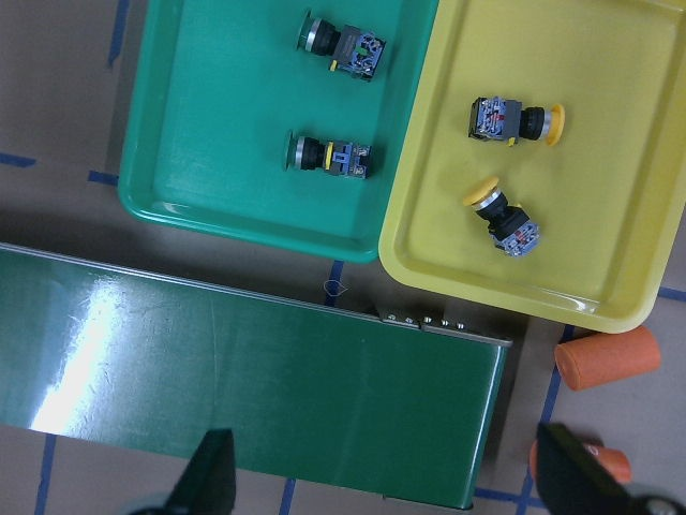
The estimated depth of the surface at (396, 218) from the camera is 44.9 centimetres.
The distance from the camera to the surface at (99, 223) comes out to 47.3 centimetres.
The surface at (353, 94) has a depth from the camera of 46.5 centimetres.
